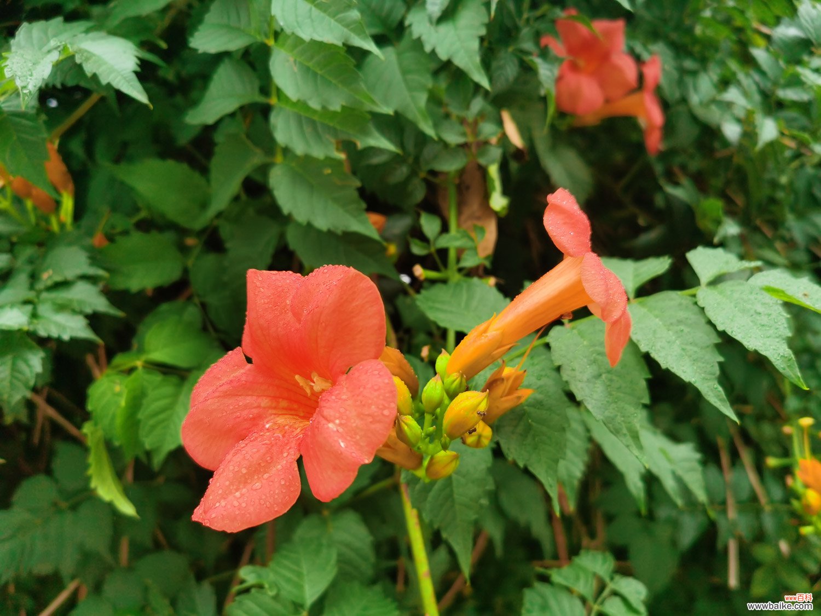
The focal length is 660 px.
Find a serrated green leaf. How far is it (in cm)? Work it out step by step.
Position in the image: (538, 424)
Edge pixels: (541, 348), (554, 504)
Span in pixels = sqrt((554 - 541)**2 + (504 - 348)**2) = 157 px
Actual span ~ 4.6 cm
Depth = focal length * actual span / span in pixels = 660 * 4.6 / 157 = 19.3 cm
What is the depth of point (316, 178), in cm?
24.2
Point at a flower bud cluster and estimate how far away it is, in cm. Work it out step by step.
Position in the image: (447, 416)
Edge pixels: (382, 456), (523, 370)
Span in pixels = sqrt((523 - 382)**2 + (456 - 370)**2) = 165 px
Actual span ~ 4.6 cm
Depth = focal length * actual span / span in pixels = 660 * 4.6 / 165 = 18.4 cm
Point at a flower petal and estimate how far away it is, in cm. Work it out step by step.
Position in the image: (349, 427)
Edge pixels: (314, 494), (382, 363)
Span in pixels = sqrt((382 - 314)**2 + (494 - 363)**2) = 148 px
Actual span ~ 3.4 cm
Depth = focal length * actual span / span in pixels = 660 * 3.4 / 148 = 15.2 cm
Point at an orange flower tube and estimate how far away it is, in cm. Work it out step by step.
Position in the image: (553, 295)
Edge pixels: (466, 375), (597, 255)
Span in pixels = sqrt((597 - 466)**2 + (375 - 255)**2) = 178 px
Actual span ~ 4.9 cm
Depth = focal length * actual span / span in pixels = 660 * 4.9 / 178 = 18.2 cm
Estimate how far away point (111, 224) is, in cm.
27.5
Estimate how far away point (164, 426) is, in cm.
24.0
